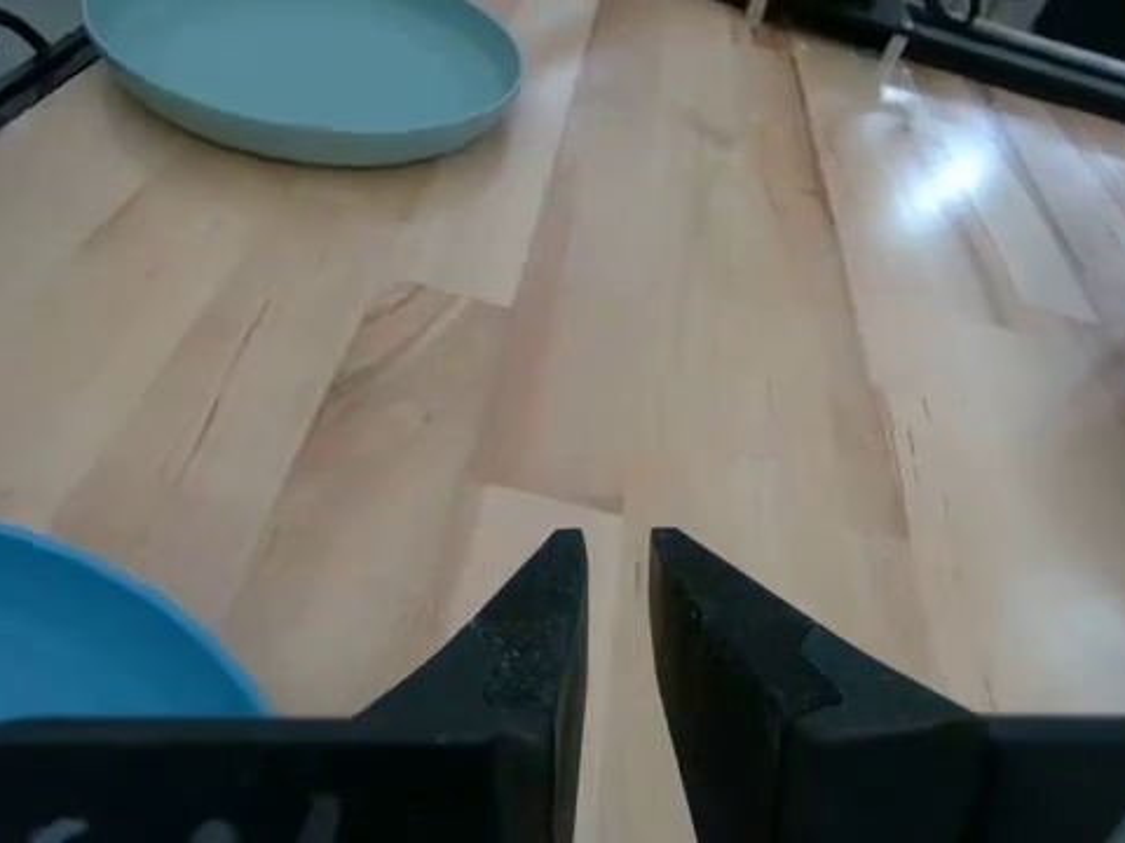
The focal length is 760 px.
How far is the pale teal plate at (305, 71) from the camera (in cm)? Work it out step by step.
Physical size: about 16.4 cm
Opposite edges: (123, 84), (521, 84)
Size in the image = 521 - 123 = 398 px
Distance = focal length * physical size / size in the image = 760 * 16.4 / 398 = 31.3 cm
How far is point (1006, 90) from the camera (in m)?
0.57
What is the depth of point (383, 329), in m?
0.25
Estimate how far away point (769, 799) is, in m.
0.06
